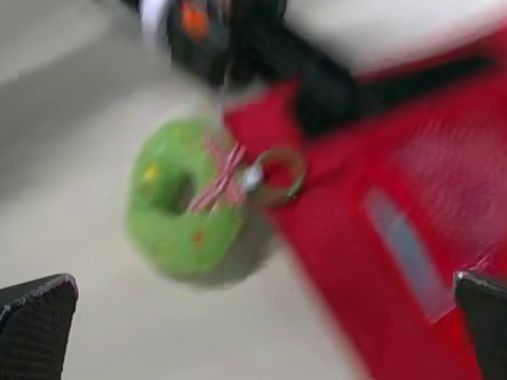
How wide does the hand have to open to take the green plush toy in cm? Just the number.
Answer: 6
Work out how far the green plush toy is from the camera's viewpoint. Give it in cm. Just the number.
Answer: 25
